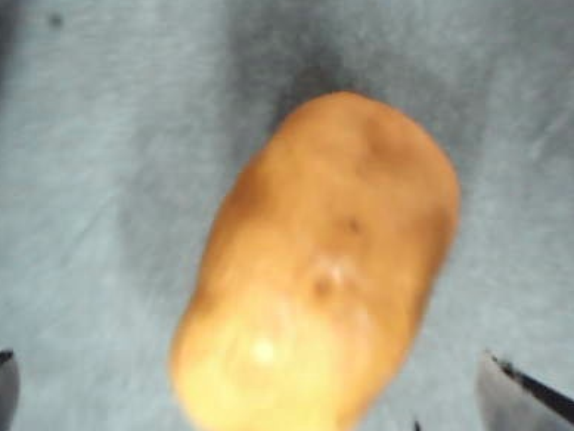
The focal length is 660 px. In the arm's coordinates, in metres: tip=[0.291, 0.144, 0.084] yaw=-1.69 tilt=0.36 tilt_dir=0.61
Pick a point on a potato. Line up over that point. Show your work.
Potato: pixel (317, 278)
Spot straight below the gripper: (278, 348)
Gap right in the picture ≈ 0.008 m
Gap up in the picture ≈ 0.016 m
Picture right, in the arm's axes = (cos(yaw), sin(yaw)) = (cos(-1.69), sin(-1.69)) = (-0.119, -0.993)
Picture up, in the arm's axes = (-sin(yaw), cos(yaw)) = (0.993, -0.119)
Move = gap right · picture right + gap up · picture up = 0.008 · (-0.119, -0.993) + 0.016 · (0.993, -0.119) = (0.015, -0.010) m
New position = tip + move = (0.291, 0.144) + (0.015, -0.010) = (0.306, 0.134) m
Length of the move = √(0.015² + (-0.010)²) = 0.018 m
Lined up before the move (within 0.02 m)? 0.018 < 0.02, so yes
